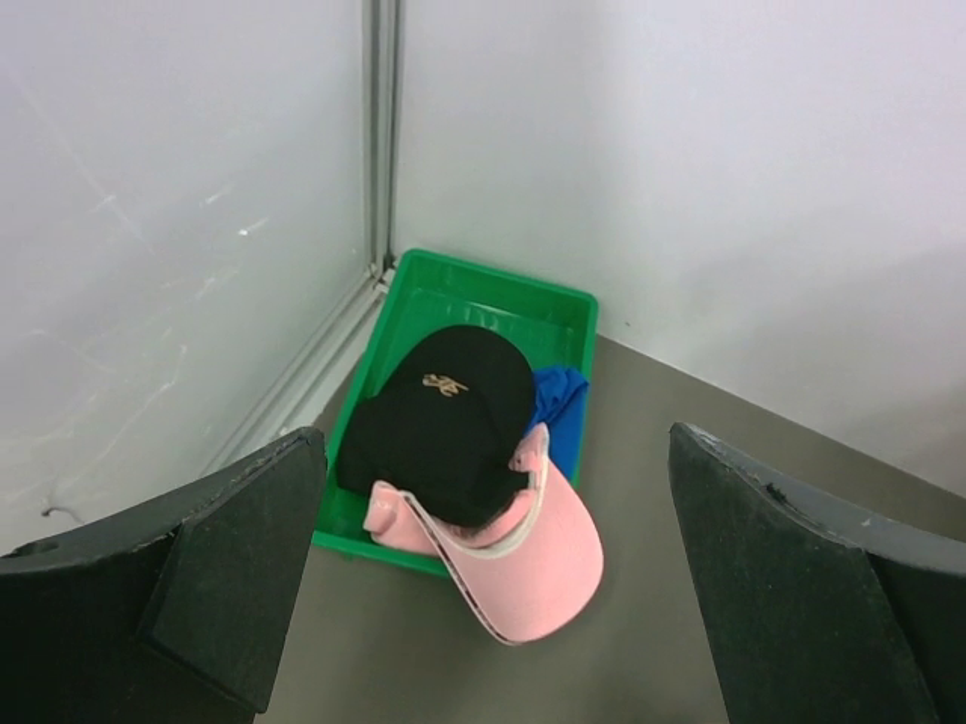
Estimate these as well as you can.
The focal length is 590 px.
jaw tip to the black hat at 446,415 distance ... 41.5cm
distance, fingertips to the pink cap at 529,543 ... 42.5cm
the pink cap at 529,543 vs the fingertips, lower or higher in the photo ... lower
